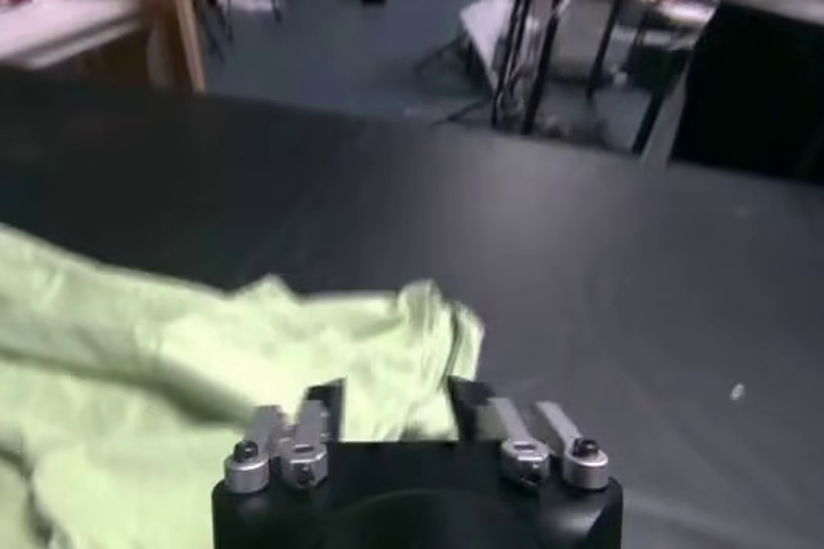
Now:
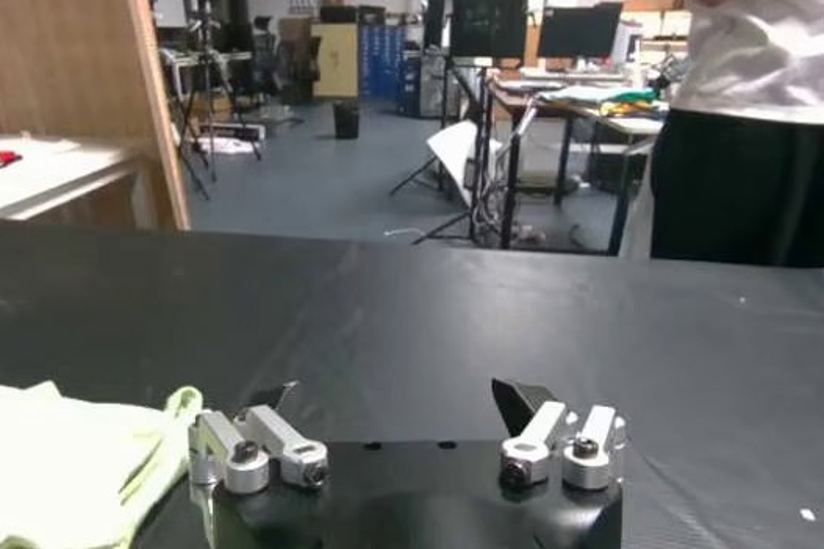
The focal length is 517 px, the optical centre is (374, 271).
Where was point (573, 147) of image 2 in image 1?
[615, 33]
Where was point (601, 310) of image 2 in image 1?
[606, 211]
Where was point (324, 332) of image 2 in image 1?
[336, 208]
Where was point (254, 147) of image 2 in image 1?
[273, 6]
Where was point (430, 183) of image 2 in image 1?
[458, 62]
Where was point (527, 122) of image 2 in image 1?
[569, 1]
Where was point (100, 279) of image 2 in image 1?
[120, 137]
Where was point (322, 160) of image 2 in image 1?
[346, 25]
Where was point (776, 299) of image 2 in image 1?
[781, 216]
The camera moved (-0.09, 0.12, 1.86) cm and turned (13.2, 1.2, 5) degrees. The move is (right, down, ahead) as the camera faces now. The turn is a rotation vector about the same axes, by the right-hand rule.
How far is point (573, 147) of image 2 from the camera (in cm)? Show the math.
Match in image 1: (615, 33)
Lens distortion: small
Without the rotation = (615, 33) rotated by (-13.2, -1.2, -5) degrees = (569, 150)
Parallax in x = 569 − 573 = -4 px, too small to triangulate
Estimated depth ≈ 418.6 cm
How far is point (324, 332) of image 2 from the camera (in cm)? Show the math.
Match in image 1: (336, 208)
Lens distortion: small
Without the rotation = (336, 208) rotated by (-13.2, -1.2, -5) degrees = (325, 332)
Parallax in x = 325 − 324 = 1 px, too small to triangulate
Estimated depth ≈ 46.2 cm
